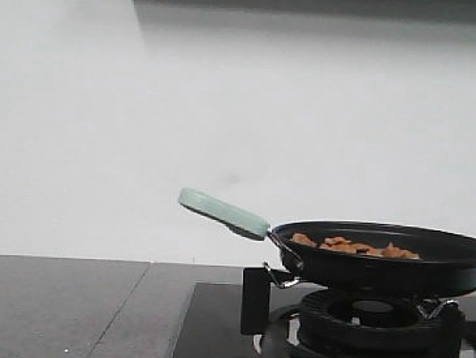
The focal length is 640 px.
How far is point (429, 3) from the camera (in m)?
0.69
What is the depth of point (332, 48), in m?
0.69
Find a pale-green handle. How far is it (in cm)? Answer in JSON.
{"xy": [223, 212], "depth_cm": 40.5}
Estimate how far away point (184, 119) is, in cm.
70.8
